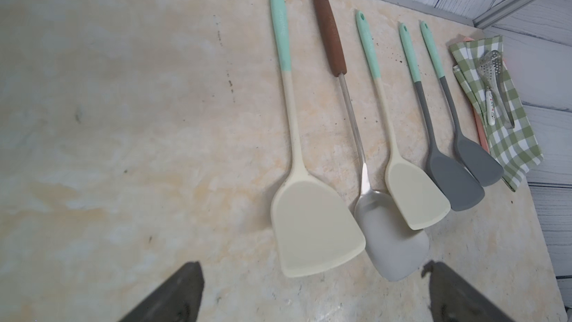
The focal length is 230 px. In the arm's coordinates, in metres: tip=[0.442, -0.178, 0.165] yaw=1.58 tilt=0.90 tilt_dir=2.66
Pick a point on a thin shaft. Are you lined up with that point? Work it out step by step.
Thin shaft: at (365, 187)
Spot straight below the gripper: (226, 237)
Gap right in the picture ≈ 0.174 m
Gap up in the picture ≈ 0.049 m
Picture right, in the arm's axes = (cos(yaw), sin(yaw)) = (cos(1.58), sin(1.58)) = (-0.009, 1.000)
Picture up, in the arm's axes = (-sin(yaw), cos(yaw)) = (-1.000, -0.009)
Move = gap right × picture right + gap up × picture up = 0.174 × (-0.009, 1.000) + 0.049 × (-1.000, -0.009) = (-0.051, 0.174) m
Goal = tip + move = (0.442, -0.178) + (-0.051, 0.174) = (0.391, -0.004) m
Length of the move = √((-0.051)² + 0.174²) = 0.181 m
Lined up (within 0.02 m)? 0.181 ≥ 0.02, so no
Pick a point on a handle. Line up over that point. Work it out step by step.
Handle: at (321, 4)
Spot straight below the gripper: (226, 237)
Gap right in the picture ≈ 0.098 m
Gap up in the picture ≈ 0.277 m
Picture right, in the arm's axes = (cos(yaw), sin(yaw)) = (cos(1.58), sin(1.58)) = (-0.009, 1.000)
Picture up, in the arm's axes = (-sin(yaw), cos(yaw)) = (-1.000, -0.009)
Move = gap right × picture right + gap up × picture up = 0.098 × (-0.009, 1.000) + 0.277 × (-1.000, -0.009) = (-0.278, 0.096) m
Goal = tip + move = (0.442, -0.178) + (-0.278, 0.096) = (0.164, -0.082) m
Length of the move = √((-0.278)² + 0.096²) = 0.294 m
Already lined up (within 0.02 m)? 0.294 ≥ 0.02, so no
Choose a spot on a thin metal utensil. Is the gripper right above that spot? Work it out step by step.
Thin metal utensil: at (398, 246)
Spot straight below the gripper: (226, 237)
Gap right in the picture ≈ 0.195 m
Gap up in the picture ≈ -0.018 m
Picture right, in the arm's axes = (cos(yaw), sin(yaw)) = (cos(1.58), sin(1.58)) = (-0.009, 1.000)
Picture up, in the arm's axes = (-sin(yaw), cos(yaw)) = (-1.000, -0.009)
Move = gap right × picture right + gap up × picture up = 0.195 × (-0.009, 1.000) + (-0.018) × (-1.000, -0.009) = (0.016, 0.195) m
Goal = tip + move = (0.442, -0.178) + (0.016, 0.195) = (0.458, 0.017) m
Length of the move = √(0.016² + 0.195²) = 0.196 m
Lined up (within 0.02 m)? 0.196 ≥ 0.02, so no
